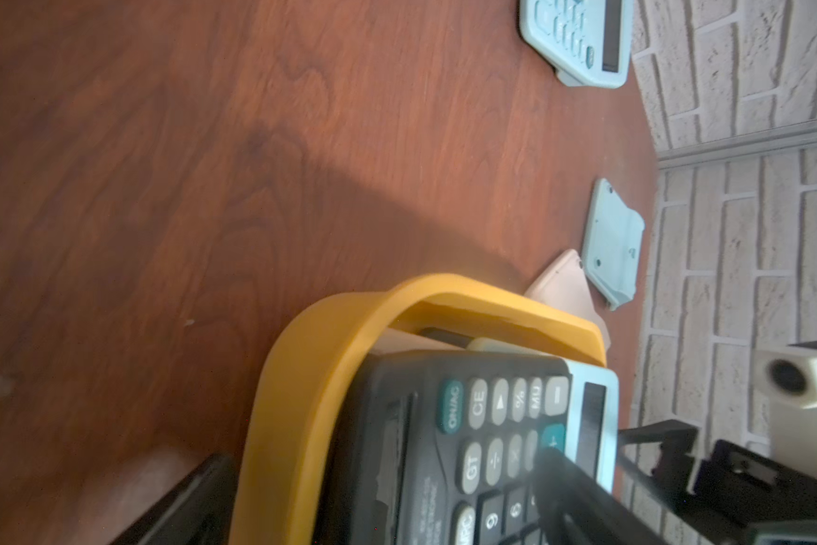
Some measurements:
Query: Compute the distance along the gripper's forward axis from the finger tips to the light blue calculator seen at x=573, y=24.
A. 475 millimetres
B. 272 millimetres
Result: B
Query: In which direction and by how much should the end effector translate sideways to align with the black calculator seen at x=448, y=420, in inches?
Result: Right 0.7 inches
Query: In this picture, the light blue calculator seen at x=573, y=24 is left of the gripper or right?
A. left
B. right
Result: B
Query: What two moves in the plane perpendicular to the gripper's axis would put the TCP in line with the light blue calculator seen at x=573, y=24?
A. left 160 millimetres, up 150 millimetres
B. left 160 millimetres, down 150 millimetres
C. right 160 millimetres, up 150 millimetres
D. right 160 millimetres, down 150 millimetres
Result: C
